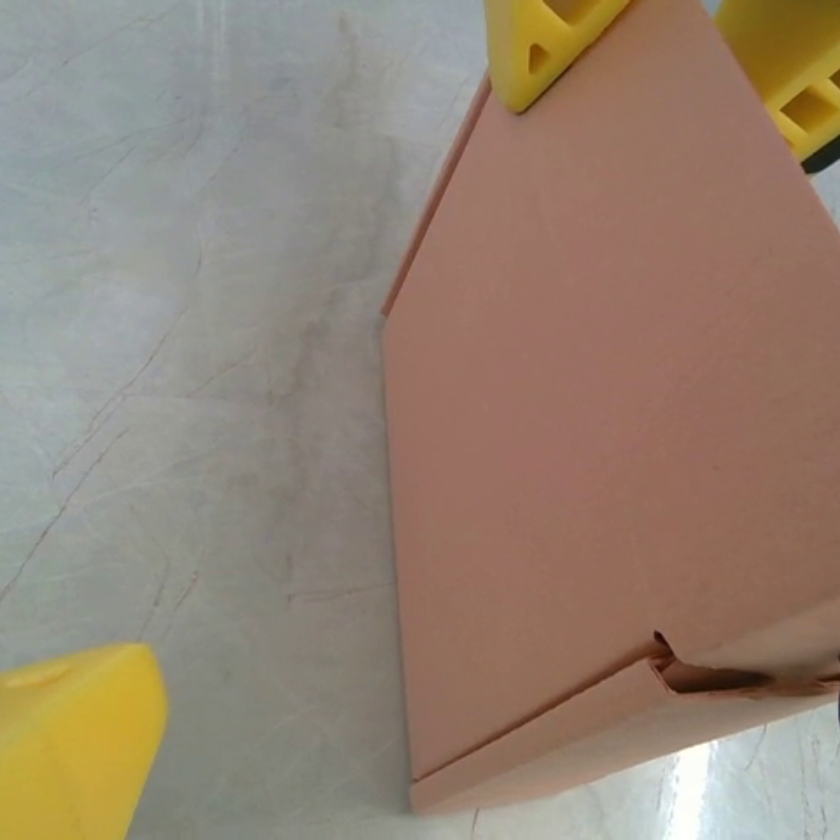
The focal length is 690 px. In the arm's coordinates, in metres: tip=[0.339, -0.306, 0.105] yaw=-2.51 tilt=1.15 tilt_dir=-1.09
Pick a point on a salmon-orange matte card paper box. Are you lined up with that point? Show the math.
Salmon-orange matte card paper box: at (683, 468)
Where the gripper would land if lowered straight down: (387, 797)
Gap right in the picture ≈ 0.017 m
Gap up in the picture ≈ 0.022 m
Picture right, in the arm's axes = (cos(yaw), sin(yaw)) = (cos(-2.51), sin(-2.51)) = (-0.807, -0.590)
Picture up, in the arm's axes = (-sin(yaw), cos(yaw)) = (0.590, -0.807)
Move = gap right × picture right + gap up × picture up = 0.017 × (-0.807, -0.590) + 0.022 × (0.590, -0.807) = (-0.001, -0.028) m
Goal = tip + move = (0.339, -0.306) + (-0.001, -0.028) = (0.338, -0.334) m
Length of the move = √((-0.001)² + (-0.028)²) = 0.028 m
Lined up (within 0.02 m)? 0.028 ≥ 0.02, so no
